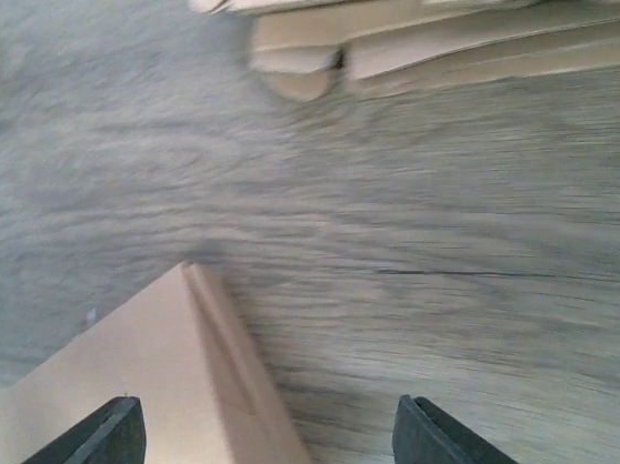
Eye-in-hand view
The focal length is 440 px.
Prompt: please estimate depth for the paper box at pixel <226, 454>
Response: 16.4 cm

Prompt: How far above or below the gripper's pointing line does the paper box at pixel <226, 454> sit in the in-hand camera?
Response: 6.3 cm down

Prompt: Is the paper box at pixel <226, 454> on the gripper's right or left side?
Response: left

